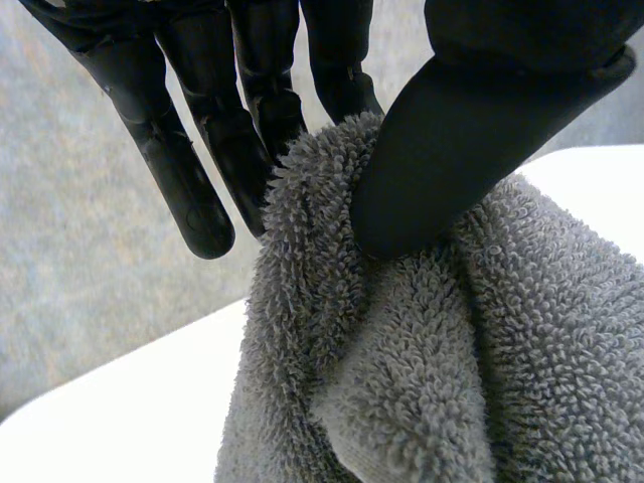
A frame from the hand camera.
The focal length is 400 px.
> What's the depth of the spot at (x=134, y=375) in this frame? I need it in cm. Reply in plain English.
In camera coordinates, the spot at (x=134, y=375) has a depth of 55.2 centimeters.
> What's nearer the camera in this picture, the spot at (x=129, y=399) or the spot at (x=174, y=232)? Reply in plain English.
Out of the spot at (x=129, y=399) and the spot at (x=174, y=232), closest to the camera is the spot at (x=129, y=399).
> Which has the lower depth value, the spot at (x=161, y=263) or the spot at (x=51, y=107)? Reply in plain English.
From the camera's viewpoint, the closer of the spot at (x=161, y=263) and the spot at (x=51, y=107) is the spot at (x=51, y=107).
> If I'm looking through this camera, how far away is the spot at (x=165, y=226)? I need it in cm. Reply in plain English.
The depth at the spot at (x=165, y=226) is 62.1 centimeters.
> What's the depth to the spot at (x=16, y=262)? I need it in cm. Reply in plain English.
The spot at (x=16, y=262) has a depth from the camera of 54.9 centimeters.
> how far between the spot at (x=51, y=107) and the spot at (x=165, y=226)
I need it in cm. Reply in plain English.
The spot at (x=51, y=107) and the spot at (x=165, y=226) sit about 21.9 centimeters from each other.
